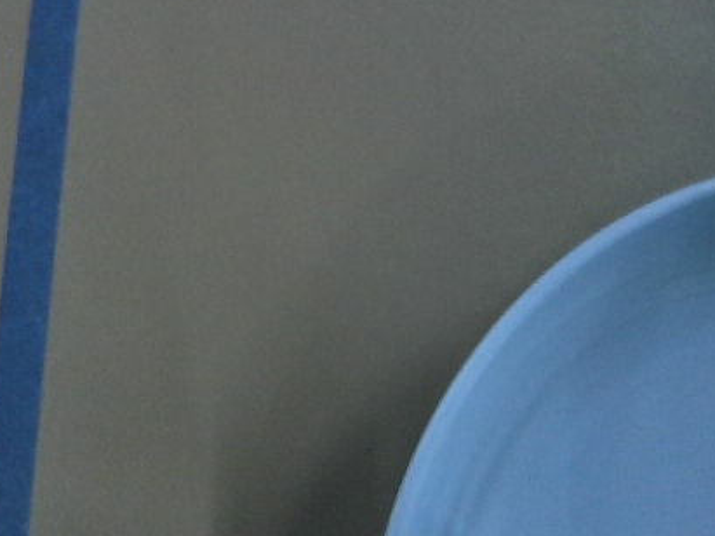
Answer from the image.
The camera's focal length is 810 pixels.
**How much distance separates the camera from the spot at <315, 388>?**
Somewhere near 173 millimeters.

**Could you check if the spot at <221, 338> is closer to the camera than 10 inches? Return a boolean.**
true

